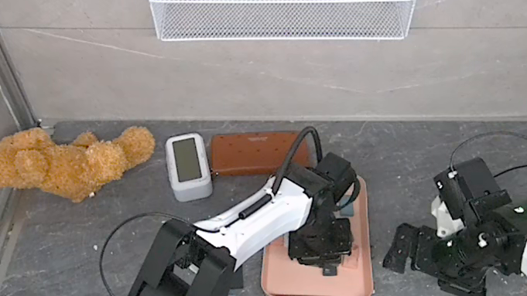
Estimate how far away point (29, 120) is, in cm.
123.3
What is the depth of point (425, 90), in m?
1.21
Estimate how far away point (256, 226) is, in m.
0.67
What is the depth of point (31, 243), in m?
1.05
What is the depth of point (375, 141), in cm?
120.6
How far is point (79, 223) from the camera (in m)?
1.07
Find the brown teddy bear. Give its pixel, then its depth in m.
(77, 169), 1.008 m
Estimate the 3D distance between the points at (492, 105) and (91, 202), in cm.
87.2
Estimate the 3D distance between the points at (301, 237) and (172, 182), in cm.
32.7
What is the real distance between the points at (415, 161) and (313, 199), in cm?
49.1
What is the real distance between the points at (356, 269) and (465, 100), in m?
0.48
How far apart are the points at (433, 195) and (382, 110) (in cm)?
24.9
